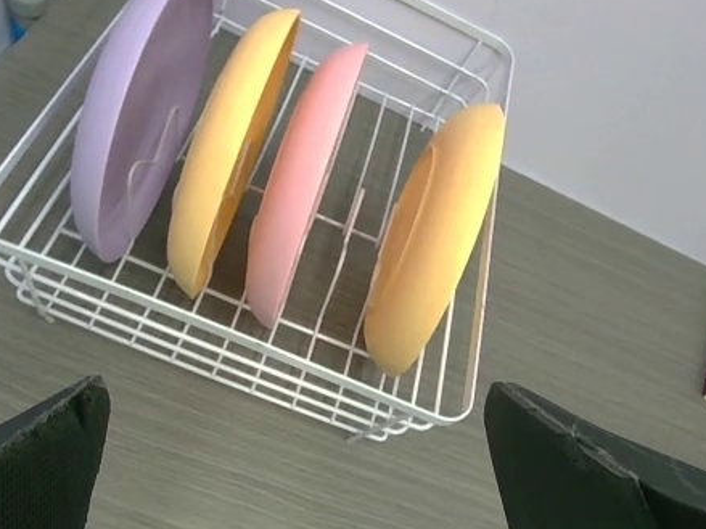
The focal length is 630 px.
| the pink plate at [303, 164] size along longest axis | 16 cm. |
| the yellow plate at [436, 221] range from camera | 35 cm. |
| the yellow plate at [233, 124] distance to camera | 32 cm. |
